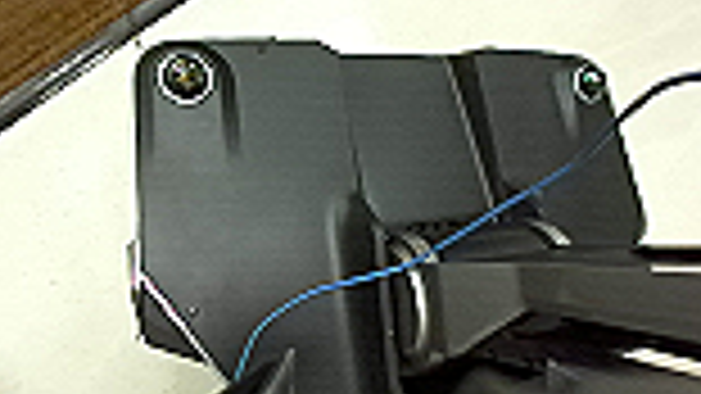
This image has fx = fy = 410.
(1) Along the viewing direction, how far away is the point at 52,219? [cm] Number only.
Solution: 61
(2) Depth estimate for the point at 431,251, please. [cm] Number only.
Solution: 36
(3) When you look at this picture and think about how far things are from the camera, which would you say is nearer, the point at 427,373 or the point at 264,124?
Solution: point at 427,373
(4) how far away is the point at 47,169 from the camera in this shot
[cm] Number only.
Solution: 62
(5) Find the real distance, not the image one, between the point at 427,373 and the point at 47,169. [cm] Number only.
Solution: 61
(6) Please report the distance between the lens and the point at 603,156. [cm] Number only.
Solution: 57
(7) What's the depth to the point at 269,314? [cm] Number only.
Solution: 39
